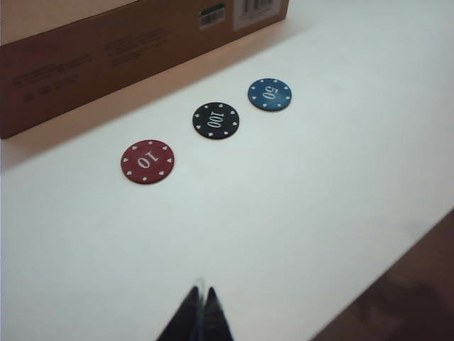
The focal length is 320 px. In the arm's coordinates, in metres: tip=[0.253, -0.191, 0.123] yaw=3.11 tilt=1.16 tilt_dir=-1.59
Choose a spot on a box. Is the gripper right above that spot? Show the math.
Box: pixel (107, 57)
Spot straight below the gripper: below the image
Offset right in the image ≈ -0.093 m
Offset up in the image ≈ 0.194 m
Image right, in the arm's axes = (cos(yaw), sin(yaw)) = (cos(3.11), sin(3.11)) = (-1.000, 0.032)
Image up, in the arm's axes = (-sin(yaw), cos(yaw)) = (-0.032, -1.000)
Move = offset right × image right + offset up × image up = -0.093 × (-1.000, 0.032) + 0.194 × (-0.032, -1.000) = (0.087, -0.197) m
New position = tip + move = (0.253, -0.191) + (0.087, -0.197) = (0.340, -0.388) m
Length of the move = √(0.087² + (-0.197)²) = 0.215 m
Lined up (within 0.02 m)? 0.215 ≥ 0.02, so no
